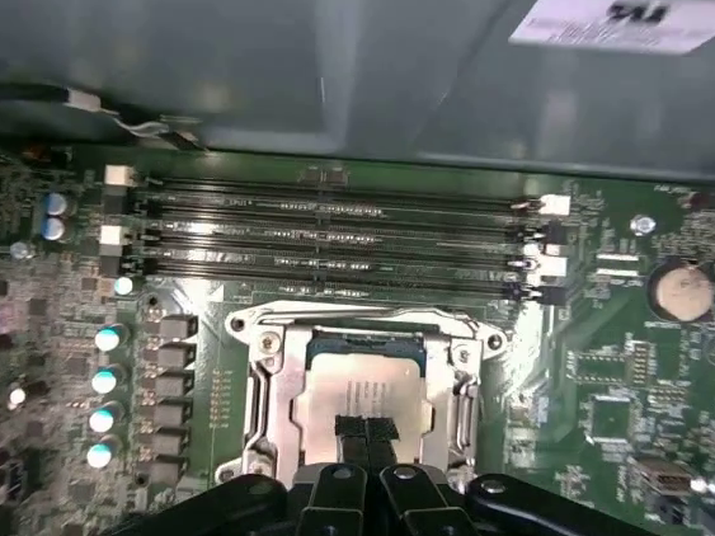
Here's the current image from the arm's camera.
Q1. gripper aperture needed for the coin battery, in mm? Number only.
A1. 20

Q2. Report the point-to-point distance between the coin battery at (682, 291) and the cpu at (358, 384). Measure in mm. Number only.
A2. 122

Q3. What's the range from the camera to the cpu, in mm? Number only.
A3. 178

